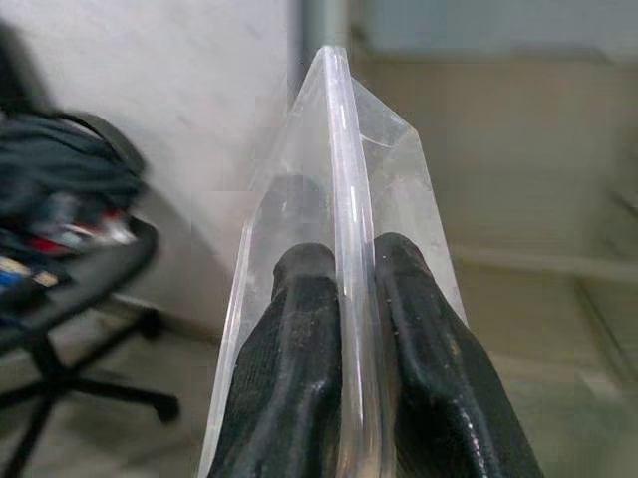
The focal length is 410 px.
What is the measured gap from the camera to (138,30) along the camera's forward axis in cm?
82.2

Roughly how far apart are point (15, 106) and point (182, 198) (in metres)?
0.396

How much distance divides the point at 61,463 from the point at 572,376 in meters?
0.988

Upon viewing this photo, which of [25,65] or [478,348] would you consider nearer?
[478,348]

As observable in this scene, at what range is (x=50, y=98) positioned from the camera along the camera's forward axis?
3.150ft

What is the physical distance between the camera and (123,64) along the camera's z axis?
0.864 meters

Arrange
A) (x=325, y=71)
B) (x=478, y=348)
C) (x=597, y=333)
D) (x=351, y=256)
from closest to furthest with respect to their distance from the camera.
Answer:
1. (x=478, y=348)
2. (x=351, y=256)
3. (x=325, y=71)
4. (x=597, y=333)

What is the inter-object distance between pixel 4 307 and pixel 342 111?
71.0cm

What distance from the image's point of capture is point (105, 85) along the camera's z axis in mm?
898

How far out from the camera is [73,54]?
88.9cm

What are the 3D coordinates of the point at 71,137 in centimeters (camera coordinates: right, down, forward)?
(-50.3, -19.4, 81.2)

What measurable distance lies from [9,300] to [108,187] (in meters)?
0.267

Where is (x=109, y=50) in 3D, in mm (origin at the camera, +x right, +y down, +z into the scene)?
(-450, -394, 859)

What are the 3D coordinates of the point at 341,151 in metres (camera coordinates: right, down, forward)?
(0.006, -0.021, 0.102)

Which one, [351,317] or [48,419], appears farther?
[48,419]

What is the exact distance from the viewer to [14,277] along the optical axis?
0.639m

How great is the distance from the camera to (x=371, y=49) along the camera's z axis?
0.371m

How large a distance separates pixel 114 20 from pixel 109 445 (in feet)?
3.017

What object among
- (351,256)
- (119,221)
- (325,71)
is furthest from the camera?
(119,221)

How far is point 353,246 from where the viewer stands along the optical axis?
85mm

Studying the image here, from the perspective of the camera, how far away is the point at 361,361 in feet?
0.236

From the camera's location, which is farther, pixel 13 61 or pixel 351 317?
pixel 13 61
